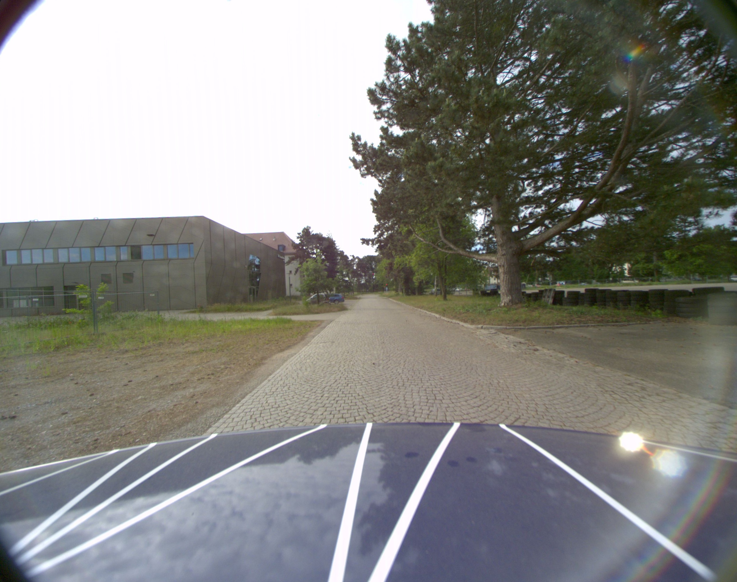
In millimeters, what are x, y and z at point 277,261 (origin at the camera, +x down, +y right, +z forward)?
(-6274, -17774, 49843)

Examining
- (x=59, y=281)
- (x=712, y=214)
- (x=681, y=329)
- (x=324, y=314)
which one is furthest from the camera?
(x=59, y=281)

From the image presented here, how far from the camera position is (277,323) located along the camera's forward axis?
46.0 ft

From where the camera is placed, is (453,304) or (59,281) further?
(59,281)

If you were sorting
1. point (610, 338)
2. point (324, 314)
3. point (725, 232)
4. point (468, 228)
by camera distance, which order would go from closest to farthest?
1. point (610, 338)
2. point (725, 232)
3. point (324, 314)
4. point (468, 228)

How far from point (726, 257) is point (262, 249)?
45.3 m

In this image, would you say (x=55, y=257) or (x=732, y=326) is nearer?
(x=732, y=326)

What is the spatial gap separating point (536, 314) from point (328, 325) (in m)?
9.41

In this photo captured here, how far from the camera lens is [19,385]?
5229mm

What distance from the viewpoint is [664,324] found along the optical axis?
9.18m

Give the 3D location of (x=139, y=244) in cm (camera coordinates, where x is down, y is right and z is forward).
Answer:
(-519, -2436, 2734)

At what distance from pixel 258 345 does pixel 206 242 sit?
24.5 metres

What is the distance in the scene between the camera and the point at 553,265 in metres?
16.2

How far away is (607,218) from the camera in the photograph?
775 cm

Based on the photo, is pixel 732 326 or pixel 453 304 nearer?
pixel 732 326

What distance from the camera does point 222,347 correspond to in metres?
8.45

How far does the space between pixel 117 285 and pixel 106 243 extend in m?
4.56

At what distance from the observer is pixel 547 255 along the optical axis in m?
12.3

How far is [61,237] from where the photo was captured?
27.3 metres

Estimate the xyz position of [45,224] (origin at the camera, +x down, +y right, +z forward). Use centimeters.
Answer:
(-725, -3396, 2714)

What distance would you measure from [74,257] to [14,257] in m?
6.20

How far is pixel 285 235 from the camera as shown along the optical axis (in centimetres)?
7301

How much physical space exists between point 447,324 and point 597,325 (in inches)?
217
